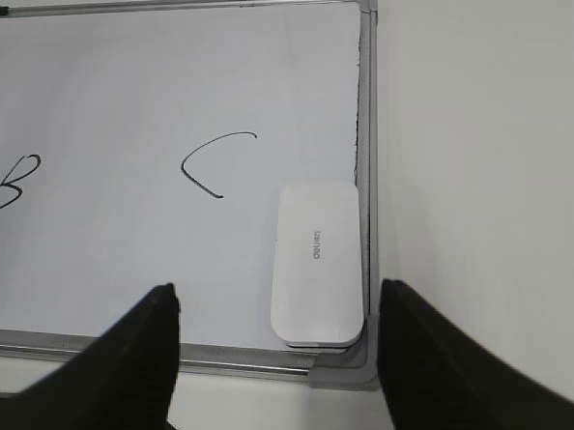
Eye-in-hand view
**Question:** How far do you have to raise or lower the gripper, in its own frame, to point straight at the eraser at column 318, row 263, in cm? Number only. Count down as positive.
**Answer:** +9.7

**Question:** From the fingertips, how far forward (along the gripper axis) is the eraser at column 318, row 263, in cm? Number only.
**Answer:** 19.0

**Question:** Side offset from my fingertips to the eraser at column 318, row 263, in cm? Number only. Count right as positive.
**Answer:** +3.3

